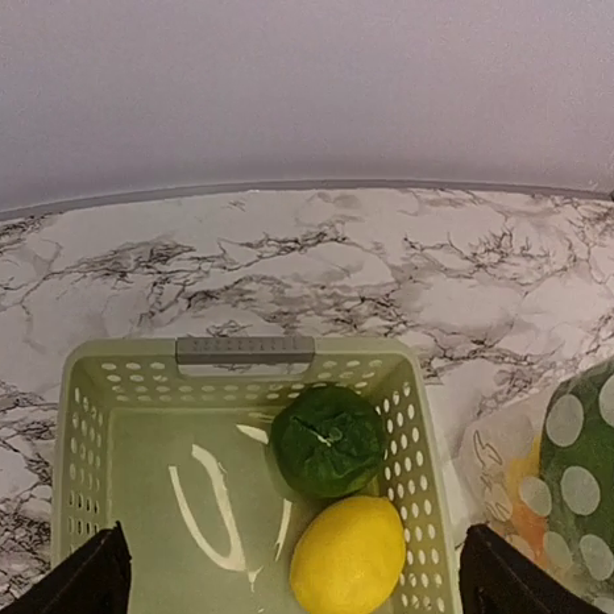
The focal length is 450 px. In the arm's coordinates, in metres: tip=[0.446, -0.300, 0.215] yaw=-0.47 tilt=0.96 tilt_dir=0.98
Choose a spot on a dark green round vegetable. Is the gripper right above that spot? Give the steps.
Dark green round vegetable: pixel (326, 438)
Where the gripper would land: (241, 556)
Error right in the image: about 0.046 m
Error up in the image: about 0.071 m
Image right, in the arm's axes = (cos(yaw), sin(yaw)) = (cos(-0.47), sin(-0.47)) = (0.892, -0.453)
Image up, in the arm's axes = (-sin(yaw), cos(yaw)) = (0.453, 0.892)
Move = error right * image right + error up * image up = 0.046 * (0.892, -0.453) + 0.071 * (0.453, 0.892) = (0.073, 0.042) m
Target = tip + move = (0.446, -0.300) + (0.073, 0.042) = (0.519, -0.258) m
Distance to move = sqrt(0.073^2 + 0.042^2) = 0.084 m
Lined up (within 0.02 m)? 0.084 >= 0.02, so no
